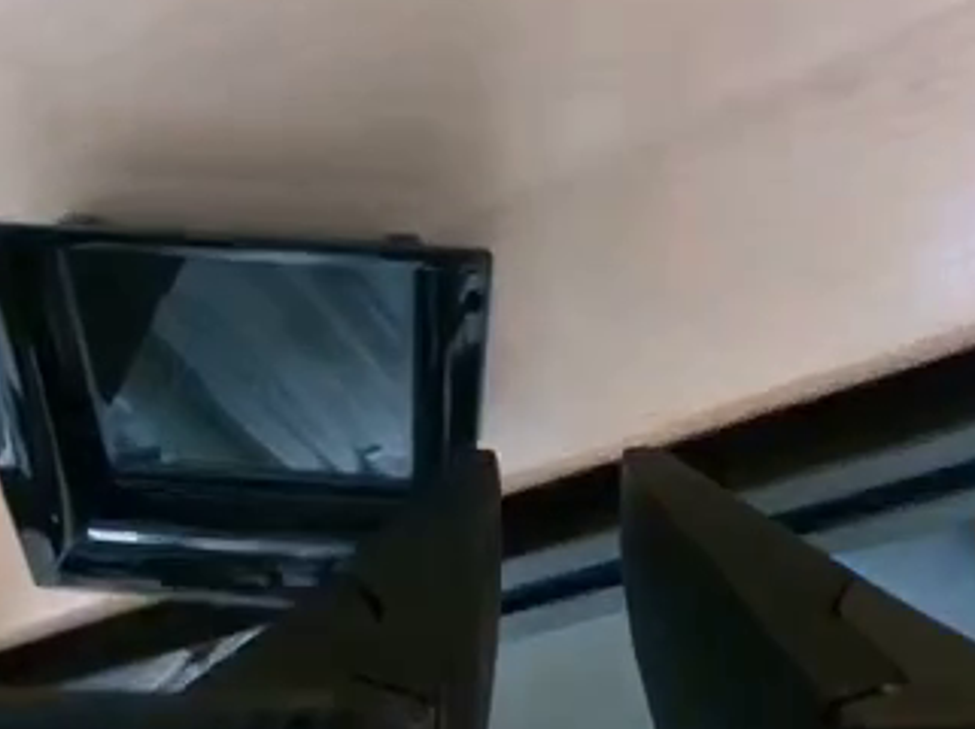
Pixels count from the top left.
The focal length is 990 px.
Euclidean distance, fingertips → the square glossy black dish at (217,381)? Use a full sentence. Measured at the fingertips, my distance to the square glossy black dish at (217,381) is 4.6 centimeters.
